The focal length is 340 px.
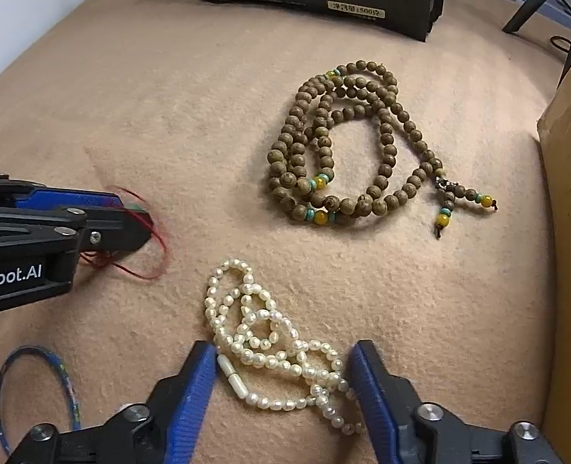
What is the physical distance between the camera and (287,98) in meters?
0.183

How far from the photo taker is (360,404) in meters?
0.095

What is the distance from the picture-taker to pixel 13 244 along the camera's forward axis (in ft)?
0.201

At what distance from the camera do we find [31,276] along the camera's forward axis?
6.8 cm

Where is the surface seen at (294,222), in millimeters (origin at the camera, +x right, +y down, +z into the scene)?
(4, -4, 143)

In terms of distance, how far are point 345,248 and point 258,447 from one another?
0.277 feet

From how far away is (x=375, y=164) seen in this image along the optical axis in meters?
0.154

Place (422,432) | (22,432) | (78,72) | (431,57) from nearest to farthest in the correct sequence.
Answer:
(422,432) → (22,432) → (431,57) → (78,72)

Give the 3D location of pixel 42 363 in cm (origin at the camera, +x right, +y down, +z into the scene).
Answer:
(-11.8, 6.1, 12.2)

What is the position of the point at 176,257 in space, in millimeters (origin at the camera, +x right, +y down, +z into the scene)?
(-47, 11, 140)

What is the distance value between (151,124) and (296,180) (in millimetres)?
107

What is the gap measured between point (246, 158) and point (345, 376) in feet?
0.361

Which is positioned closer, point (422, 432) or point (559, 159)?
point (422, 432)

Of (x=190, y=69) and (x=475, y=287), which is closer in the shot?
(x=475, y=287)

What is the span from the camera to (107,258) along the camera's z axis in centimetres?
14.4

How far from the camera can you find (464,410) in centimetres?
9.9

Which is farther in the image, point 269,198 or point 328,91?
point 328,91

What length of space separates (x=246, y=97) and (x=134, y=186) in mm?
82

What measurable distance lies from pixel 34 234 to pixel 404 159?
0.506 feet

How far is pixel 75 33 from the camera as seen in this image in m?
0.293

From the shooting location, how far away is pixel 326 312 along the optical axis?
0.123 metres

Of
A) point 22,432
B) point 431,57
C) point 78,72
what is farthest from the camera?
point 78,72

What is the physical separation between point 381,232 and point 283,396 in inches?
3.02
